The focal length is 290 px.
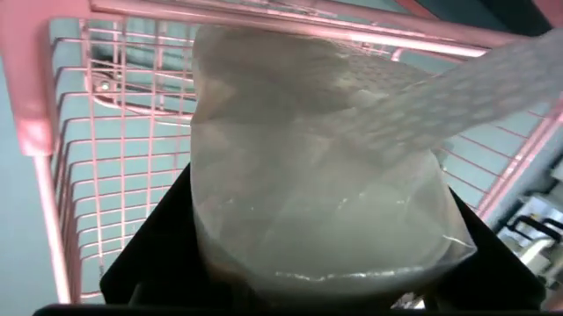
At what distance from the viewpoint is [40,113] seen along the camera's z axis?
0.465ft

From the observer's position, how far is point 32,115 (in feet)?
0.461

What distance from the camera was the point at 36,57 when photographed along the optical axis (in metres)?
0.129

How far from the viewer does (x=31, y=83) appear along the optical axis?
133 mm
